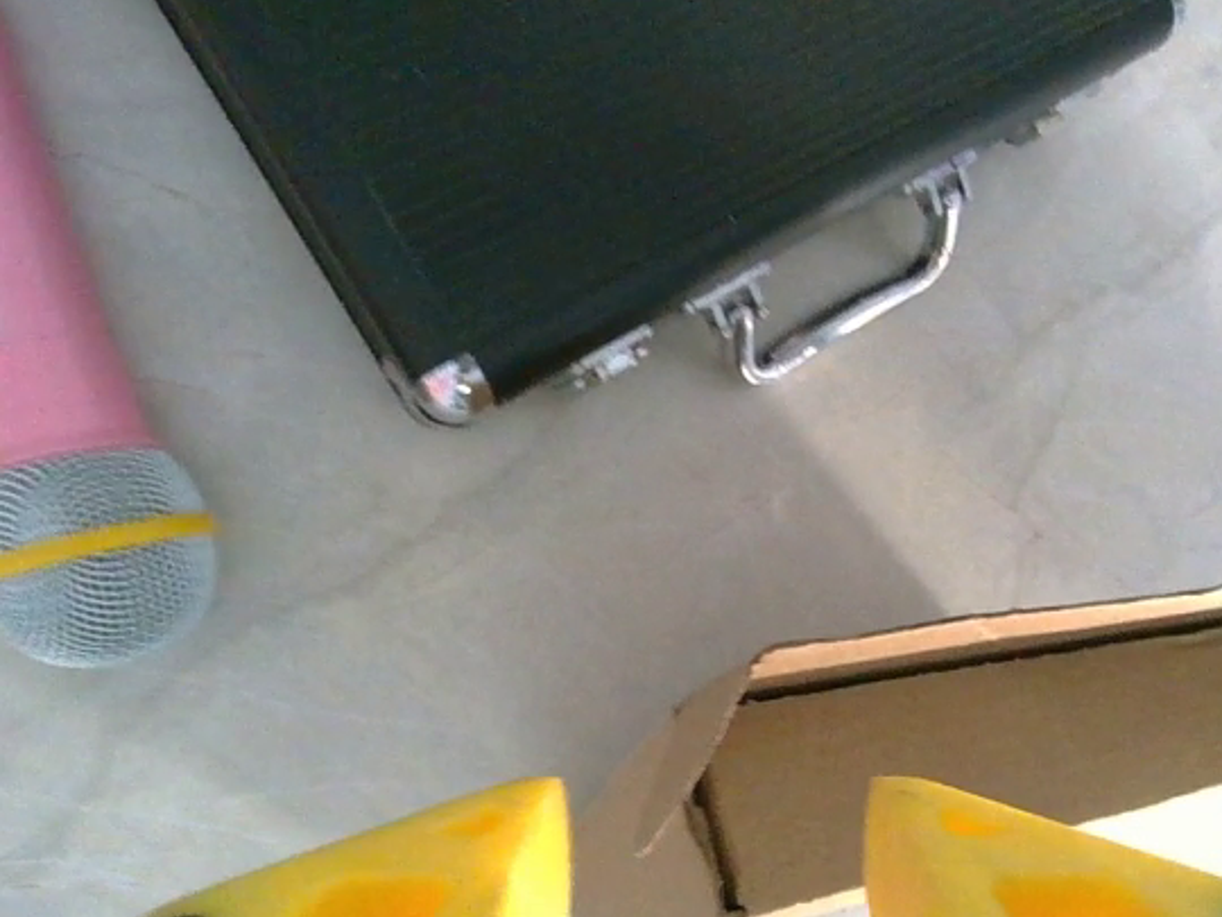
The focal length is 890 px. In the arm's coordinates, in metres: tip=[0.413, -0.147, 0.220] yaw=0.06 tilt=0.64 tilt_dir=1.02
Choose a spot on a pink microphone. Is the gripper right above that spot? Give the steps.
Pink microphone: pixel (107, 553)
Spot straight below the gripper: (462, 638)
Gap right in the picture ≈ -0.084 m
Gap up in the picture ≈ 0.028 m
Picture right, in the arm's axes = (cos(yaw), sin(yaw)) = (cos(0.06), sin(0.06)) = (0.998, 0.060)
Picture up, in the arm's axes = (-sin(yaw), cos(yaw)) = (-0.060, 0.998)
Move = gap right * picture right + gap up * picture up = -0.084 * (0.998, 0.060) + 0.028 * (-0.060, 0.998) = (-0.086, 0.023) m
Target = tip + move = (0.413, -0.147) + (-0.086, 0.023) = (0.327, -0.124) m
Length of the move = sqrt((-0.086)^2 + 0.023^2) = 0.089 m
Lined up (within 0.02 m)? 0.089 >= 0.02, so no
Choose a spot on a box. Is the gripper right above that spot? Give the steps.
Box: pixel (1073, 714)
Spot straight below the gripper: (462, 638)
Gap right in the picture ≈ 0.121 m
Gap up in the picture ≈ -0.010 m
Picture right, in the arm's axes = (cos(yaw), sin(yaw)) = (cos(0.06), sin(0.06)) = (0.998, 0.060)
Picture up, in the arm's axes = (-sin(yaw), cos(yaw)) = (-0.060, 0.998)
Move = gap right * picture right + gap up * picture up = 0.121 * (0.998, 0.060) + (-0.010) * (-0.060, 0.998) = (0.121, -0.003) m
Target = tip + move = (0.413, -0.147) + (0.121, -0.003) = (0.534, -0.150) m
Length of the move = sqrt(0.121^2 + (-0.003)^2) = 0.121 m
Lined up (within 0.02 m)? 0.121 >= 0.02, so no
